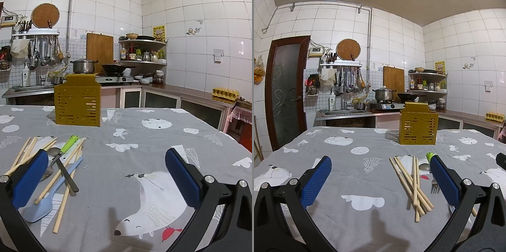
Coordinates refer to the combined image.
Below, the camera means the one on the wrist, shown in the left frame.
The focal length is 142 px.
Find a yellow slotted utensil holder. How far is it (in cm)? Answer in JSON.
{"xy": [78, 104], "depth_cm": 44.7}
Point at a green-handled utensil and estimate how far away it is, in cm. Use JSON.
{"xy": [69, 145], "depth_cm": 32.2}
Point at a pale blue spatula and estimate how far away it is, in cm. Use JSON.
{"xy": [50, 198], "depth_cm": 17.1}
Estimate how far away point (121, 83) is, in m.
1.626
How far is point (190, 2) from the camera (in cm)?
132.5
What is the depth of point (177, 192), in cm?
18.2
